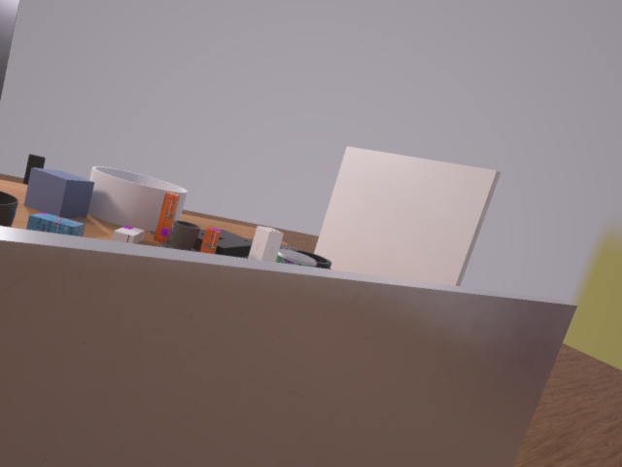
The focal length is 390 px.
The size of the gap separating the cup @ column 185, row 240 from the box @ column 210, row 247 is 1.6 cm.
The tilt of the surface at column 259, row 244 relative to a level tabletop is 89°.
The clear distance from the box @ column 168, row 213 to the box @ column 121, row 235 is 2.4 cm.
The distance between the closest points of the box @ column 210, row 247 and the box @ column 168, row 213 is 8.2 cm.
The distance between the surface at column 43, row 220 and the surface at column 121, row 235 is 10.7 cm.
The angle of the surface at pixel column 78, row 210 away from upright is 0°.
